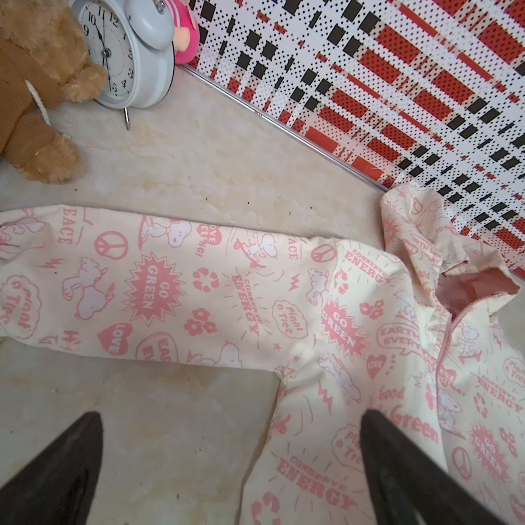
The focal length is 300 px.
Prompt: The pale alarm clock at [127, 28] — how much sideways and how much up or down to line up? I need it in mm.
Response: 98 millimetres left; 146 millimetres up

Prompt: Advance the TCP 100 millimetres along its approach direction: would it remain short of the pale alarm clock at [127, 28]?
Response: yes

